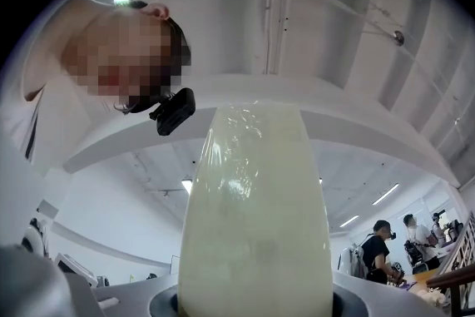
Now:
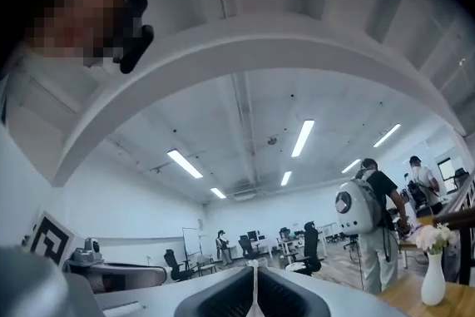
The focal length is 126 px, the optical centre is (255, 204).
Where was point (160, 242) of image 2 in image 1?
[147, 264]
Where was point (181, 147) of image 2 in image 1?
[195, 179]
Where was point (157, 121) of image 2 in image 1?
[181, 148]
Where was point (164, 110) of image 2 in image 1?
[190, 141]
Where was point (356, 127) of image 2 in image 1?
[358, 186]
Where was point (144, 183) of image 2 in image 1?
[149, 201]
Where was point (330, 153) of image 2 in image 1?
[331, 208]
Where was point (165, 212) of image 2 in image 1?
[160, 235]
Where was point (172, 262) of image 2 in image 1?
hidden
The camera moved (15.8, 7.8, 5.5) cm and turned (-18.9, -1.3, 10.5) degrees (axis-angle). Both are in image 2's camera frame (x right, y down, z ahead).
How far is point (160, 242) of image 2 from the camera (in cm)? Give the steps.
Match in image 1: (147, 264)
Lens distortion: too large to triangulate
Depth: about 309.3 cm
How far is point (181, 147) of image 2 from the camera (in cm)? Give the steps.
Match in image 1: (195, 179)
Lens distortion: too large to triangulate
Depth: about 274.2 cm
